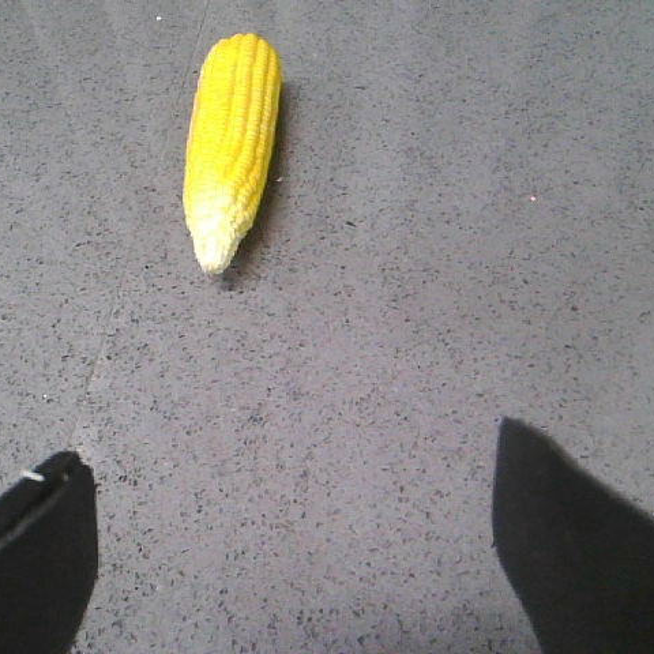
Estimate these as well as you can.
A grasp on the corn requires a jaw opening of about 4.6 centimeters.
